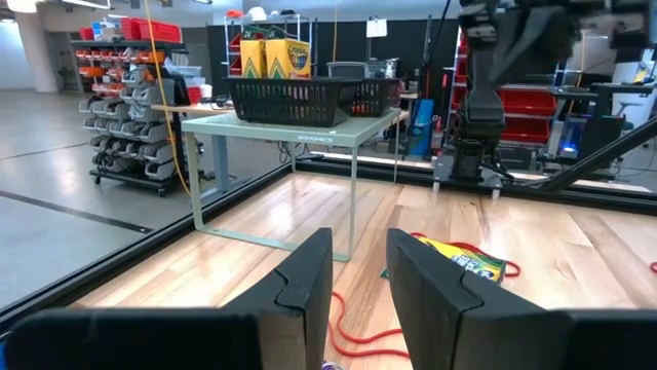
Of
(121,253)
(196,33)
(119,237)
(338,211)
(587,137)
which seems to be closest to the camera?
(121,253)

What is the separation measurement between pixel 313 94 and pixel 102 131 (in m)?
3.06

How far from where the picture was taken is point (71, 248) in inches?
75.62

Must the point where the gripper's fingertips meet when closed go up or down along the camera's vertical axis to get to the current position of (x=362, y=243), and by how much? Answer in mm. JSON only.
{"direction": "down", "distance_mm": 55}

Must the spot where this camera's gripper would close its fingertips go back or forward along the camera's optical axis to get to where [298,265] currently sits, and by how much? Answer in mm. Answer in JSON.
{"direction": "back", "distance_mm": 32}

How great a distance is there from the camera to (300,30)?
167.61 inches

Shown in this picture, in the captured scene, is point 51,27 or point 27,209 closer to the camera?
point 27,209

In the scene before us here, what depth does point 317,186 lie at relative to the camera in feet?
2.16

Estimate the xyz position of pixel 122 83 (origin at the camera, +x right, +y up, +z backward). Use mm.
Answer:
(-1643, 819, -2593)

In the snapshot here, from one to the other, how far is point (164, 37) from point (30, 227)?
5.161 feet

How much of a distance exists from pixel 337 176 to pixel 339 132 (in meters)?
0.35

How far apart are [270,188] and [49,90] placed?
6.13 m

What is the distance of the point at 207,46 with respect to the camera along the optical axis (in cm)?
469.4

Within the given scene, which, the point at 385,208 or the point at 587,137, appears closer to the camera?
the point at 385,208

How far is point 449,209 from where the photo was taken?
22.09 inches

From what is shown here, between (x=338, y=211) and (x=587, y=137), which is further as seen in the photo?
(x=587, y=137)

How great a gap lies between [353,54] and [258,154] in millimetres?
1570

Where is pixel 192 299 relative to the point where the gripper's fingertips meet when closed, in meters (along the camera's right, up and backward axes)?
(-0.147, -0.091, -0.217)

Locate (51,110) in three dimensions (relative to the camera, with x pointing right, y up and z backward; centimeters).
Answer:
(-441.7, 122.2, -519.5)

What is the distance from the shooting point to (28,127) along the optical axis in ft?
14.72

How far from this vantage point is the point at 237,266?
1.260ft

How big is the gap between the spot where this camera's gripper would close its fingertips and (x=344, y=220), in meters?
0.40

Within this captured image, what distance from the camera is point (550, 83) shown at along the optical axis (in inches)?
132.75

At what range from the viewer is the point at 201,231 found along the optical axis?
0.47m

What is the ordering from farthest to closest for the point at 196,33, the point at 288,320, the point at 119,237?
the point at 196,33 > the point at 119,237 > the point at 288,320

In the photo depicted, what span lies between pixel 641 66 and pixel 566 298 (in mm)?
3835

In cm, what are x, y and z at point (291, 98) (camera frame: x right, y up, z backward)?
(-4.7, 10.5, -39.1)
